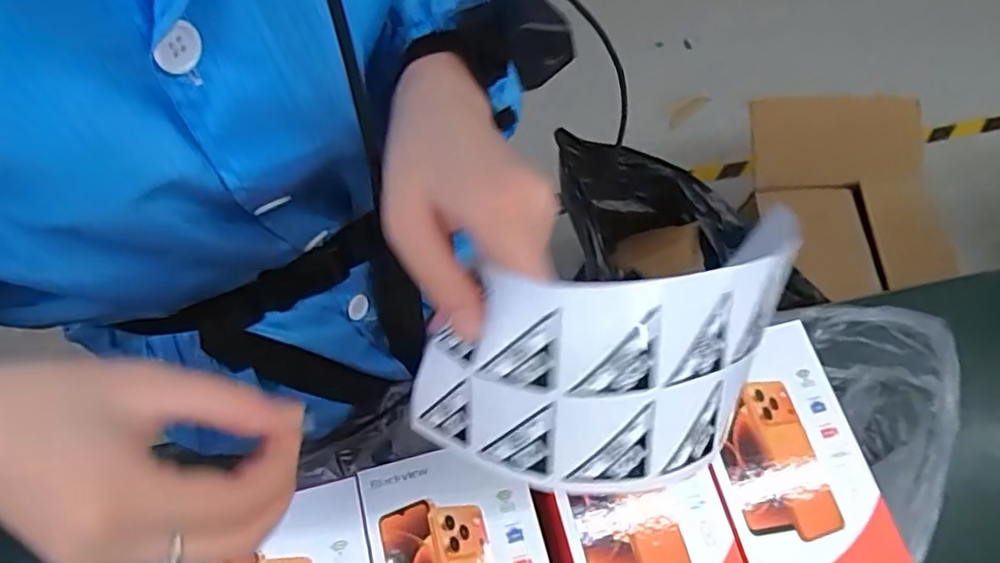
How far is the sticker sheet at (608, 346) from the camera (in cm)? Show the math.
Edge pixels: (411, 392), (775, 315)
Actual size ≈ 14.7 cm
Size in the image = √((775 − 411)² + (392 − 315)²) = 372 px
Focal length ≈ 630 px
Depth = focal length × actual size / size in the image = 630 × 14.7 / 372 = 24.9 cm
